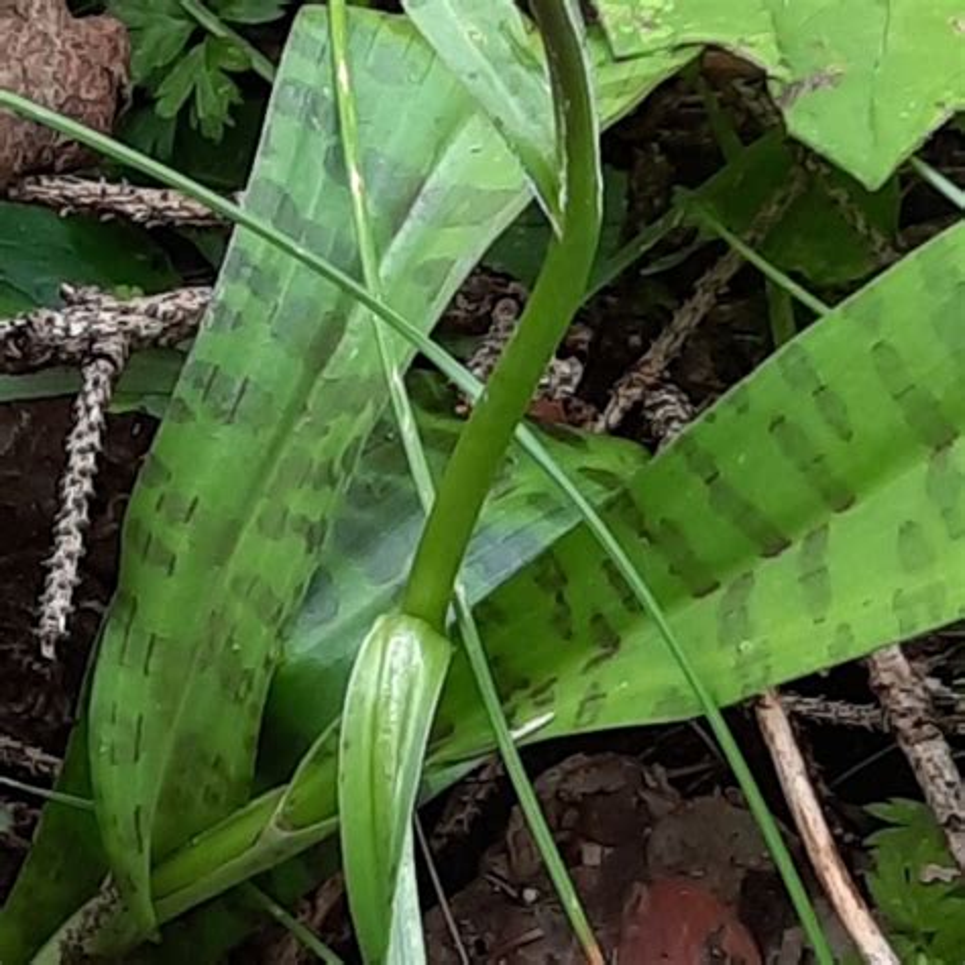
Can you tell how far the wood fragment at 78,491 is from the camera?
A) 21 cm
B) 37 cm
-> B
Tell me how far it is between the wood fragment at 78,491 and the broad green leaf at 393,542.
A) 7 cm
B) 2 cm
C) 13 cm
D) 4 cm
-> D
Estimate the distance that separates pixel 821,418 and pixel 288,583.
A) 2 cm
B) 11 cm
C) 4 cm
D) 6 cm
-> D
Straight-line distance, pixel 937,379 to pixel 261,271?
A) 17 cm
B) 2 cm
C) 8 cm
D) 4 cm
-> C
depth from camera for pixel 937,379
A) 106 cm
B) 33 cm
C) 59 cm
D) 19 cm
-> B
